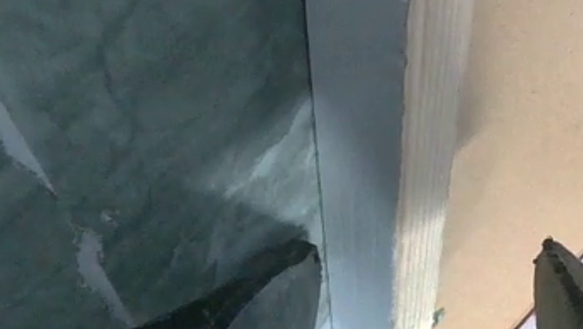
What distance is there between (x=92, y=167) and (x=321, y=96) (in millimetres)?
38

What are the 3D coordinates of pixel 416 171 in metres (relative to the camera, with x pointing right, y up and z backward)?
(0.021, -0.001, -0.119)

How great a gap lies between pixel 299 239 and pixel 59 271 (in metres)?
0.053

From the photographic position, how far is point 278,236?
5.62 inches

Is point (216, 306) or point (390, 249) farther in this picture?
point (390, 249)

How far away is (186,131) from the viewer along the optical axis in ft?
0.357

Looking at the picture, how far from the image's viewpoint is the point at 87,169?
0.331 feet

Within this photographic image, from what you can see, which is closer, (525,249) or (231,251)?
(231,251)

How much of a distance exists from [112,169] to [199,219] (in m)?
0.022

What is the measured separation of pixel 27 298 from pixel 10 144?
0.086ft

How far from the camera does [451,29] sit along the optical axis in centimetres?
10.1

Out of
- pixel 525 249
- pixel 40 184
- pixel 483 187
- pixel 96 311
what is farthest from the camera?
pixel 525 249

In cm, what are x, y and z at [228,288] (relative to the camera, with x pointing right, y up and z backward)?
(-0.9, -1.9, -11.6)

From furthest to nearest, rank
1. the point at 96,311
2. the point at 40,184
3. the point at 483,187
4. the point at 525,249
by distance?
the point at 525,249 > the point at 483,187 > the point at 96,311 > the point at 40,184

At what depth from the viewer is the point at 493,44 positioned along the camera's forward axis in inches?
5.71

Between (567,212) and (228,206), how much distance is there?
0.579 feet

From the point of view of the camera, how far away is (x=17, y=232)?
3.90 inches

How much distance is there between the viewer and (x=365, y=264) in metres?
0.146

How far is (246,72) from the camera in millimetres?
110

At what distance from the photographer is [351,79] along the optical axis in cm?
11.0

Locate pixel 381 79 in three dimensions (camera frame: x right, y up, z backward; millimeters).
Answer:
(13, 12, -104)

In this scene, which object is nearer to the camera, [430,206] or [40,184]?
[40,184]
